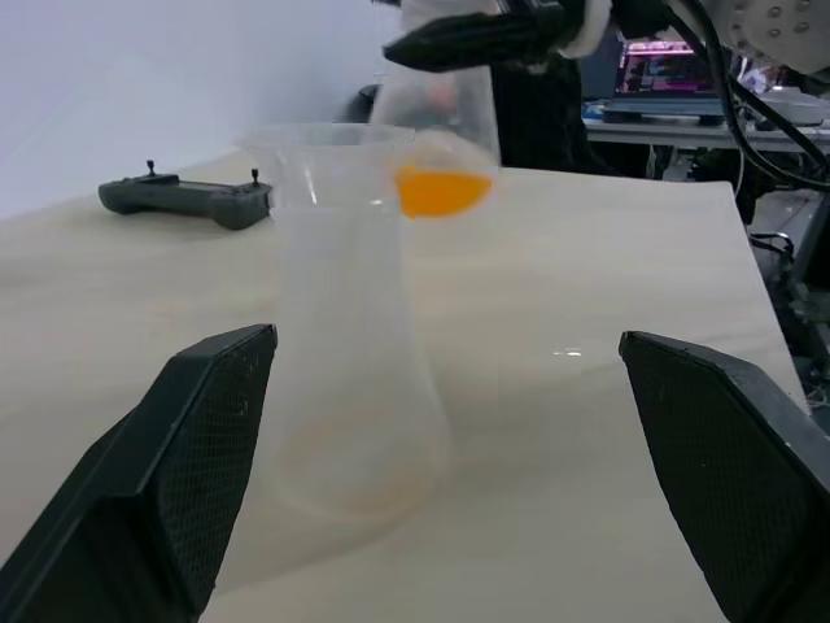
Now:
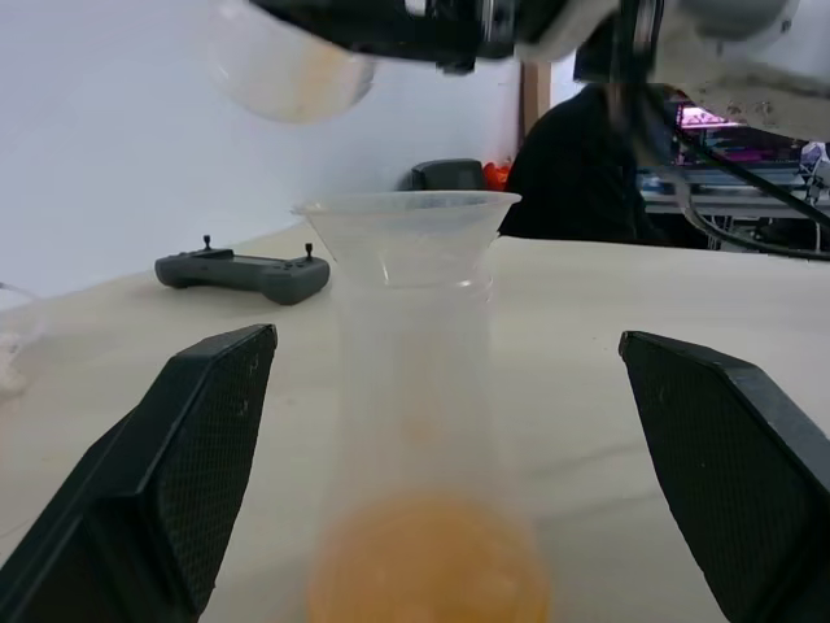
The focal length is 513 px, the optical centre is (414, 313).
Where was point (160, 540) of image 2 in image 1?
on the gripper
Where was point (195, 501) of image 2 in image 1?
on the gripper
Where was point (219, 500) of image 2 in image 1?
on the gripper
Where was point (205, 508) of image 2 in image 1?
on the gripper
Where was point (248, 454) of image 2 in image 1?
on the gripper
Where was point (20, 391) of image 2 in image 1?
out of view
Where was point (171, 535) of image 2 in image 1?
on the gripper
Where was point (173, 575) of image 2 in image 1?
on the gripper
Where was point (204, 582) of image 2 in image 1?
on the gripper
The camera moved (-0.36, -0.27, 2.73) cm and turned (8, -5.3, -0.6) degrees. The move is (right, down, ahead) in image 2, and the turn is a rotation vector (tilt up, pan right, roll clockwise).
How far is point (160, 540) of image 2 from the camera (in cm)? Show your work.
Same point in image 1: it moves with the camera, so can't triangulate
Estimated depth ≈ 5.9 cm
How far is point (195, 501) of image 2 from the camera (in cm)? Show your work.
Same point in image 1: it moves with the camera, so can't triangulate
Estimated depth ≈ 6.4 cm
